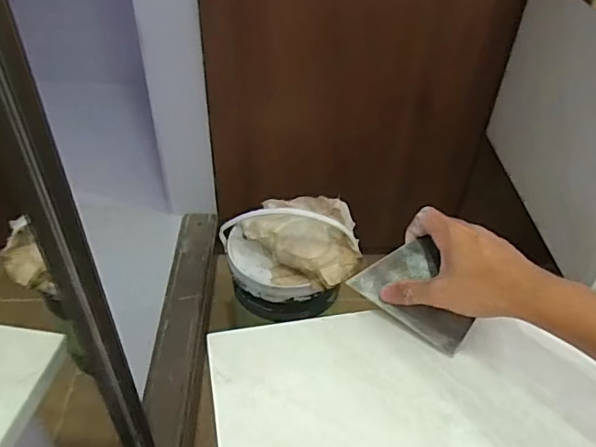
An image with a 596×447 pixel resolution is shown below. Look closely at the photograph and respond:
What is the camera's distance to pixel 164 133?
847 millimetres

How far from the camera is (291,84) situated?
2.624 feet

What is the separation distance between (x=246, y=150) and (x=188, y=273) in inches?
8.84

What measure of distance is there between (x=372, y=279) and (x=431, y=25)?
0.430 meters

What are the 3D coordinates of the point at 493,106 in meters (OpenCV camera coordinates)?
(0.307, -0.184, 0.809)

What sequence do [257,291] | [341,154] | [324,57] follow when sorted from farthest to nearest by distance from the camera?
[341,154] → [324,57] → [257,291]

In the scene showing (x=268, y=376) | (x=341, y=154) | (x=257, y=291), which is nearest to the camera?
(x=268, y=376)

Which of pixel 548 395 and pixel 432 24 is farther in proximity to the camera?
pixel 432 24

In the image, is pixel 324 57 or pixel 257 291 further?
pixel 324 57

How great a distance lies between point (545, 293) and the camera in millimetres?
374

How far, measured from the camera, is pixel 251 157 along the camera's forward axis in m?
0.879

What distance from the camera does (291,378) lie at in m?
0.436

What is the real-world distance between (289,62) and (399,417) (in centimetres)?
54.7

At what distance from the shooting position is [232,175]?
89.8 centimetres

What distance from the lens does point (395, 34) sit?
2.452 feet

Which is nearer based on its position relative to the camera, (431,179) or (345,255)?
(345,255)

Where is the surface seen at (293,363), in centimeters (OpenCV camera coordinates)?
(-0.3, 12.1, 44.8)

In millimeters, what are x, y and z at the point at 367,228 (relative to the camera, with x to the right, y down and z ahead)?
(128, 8, 938)

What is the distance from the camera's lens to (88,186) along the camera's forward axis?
973 mm

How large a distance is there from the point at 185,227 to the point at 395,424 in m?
0.619

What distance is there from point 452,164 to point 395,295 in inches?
19.39

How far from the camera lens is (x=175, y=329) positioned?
2.501 feet

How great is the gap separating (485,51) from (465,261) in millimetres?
458
